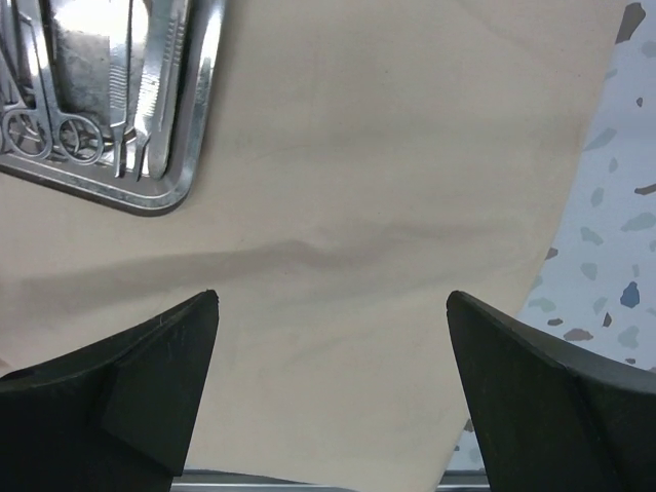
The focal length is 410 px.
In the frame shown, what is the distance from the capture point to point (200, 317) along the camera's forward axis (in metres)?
0.13

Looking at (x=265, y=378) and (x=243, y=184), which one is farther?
(x=265, y=378)

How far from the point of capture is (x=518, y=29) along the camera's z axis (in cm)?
20.1

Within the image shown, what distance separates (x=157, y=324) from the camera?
0.11 meters

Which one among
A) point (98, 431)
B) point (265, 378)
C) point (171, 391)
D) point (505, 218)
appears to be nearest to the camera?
point (98, 431)

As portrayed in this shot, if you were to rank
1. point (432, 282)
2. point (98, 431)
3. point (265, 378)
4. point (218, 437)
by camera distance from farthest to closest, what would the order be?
point (218, 437), point (265, 378), point (432, 282), point (98, 431)

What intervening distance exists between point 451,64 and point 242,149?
12.4cm

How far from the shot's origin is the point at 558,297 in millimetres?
273

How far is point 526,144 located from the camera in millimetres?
227

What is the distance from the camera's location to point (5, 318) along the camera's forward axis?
0.31 meters

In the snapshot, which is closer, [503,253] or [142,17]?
[142,17]

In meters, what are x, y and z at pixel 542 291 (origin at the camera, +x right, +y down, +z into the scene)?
(0.147, 0.031, 0.272)

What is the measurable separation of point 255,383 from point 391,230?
0.17 m

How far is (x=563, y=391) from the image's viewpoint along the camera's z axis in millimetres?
73

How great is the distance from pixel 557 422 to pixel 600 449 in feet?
0.04

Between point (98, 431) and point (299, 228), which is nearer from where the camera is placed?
point (98, 431)

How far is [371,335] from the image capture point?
0.30 m

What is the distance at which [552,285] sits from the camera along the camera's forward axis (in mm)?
269

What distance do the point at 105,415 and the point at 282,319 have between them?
221mm

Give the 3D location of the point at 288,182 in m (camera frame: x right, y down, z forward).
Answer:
(-0.024, -0.039, 0.247)

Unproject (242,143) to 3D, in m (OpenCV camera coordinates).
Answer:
(-0.050, -0.060, 0.236)

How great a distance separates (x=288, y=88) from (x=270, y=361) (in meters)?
0.20

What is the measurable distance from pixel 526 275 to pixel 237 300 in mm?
200
